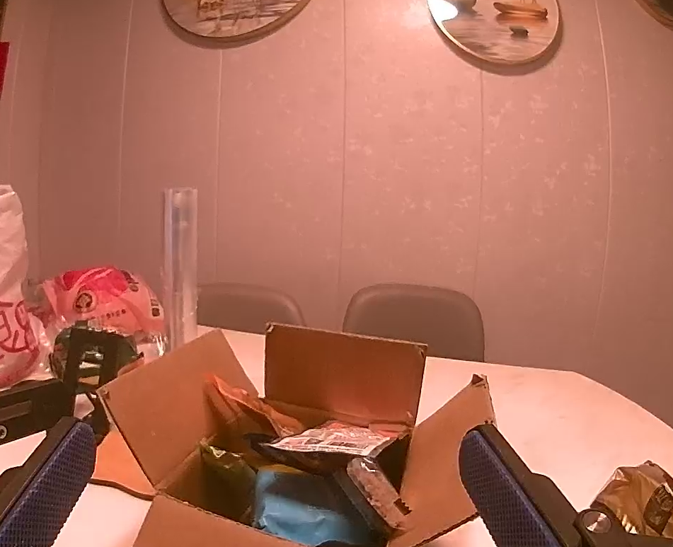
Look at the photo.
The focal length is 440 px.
nearer the camera, the spot at pixel (122, 467) or the blue packet at (303, 509): the blue packet at (303, 509)
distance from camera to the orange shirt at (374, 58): not found
